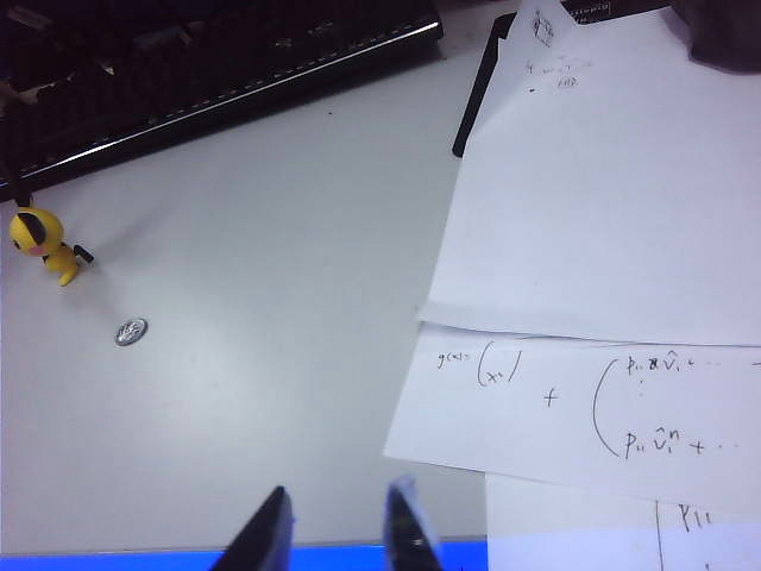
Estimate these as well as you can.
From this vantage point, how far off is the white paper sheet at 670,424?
The scene depth at the white paper sheet at 670,424 is 19.0 centimeters.

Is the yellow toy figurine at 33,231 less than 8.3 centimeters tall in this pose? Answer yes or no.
yes

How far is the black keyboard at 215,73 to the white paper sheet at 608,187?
Straight-line distance, the black keyboard at 215,73 to the white paper sheet at 608,187: 33.4 centimeters.

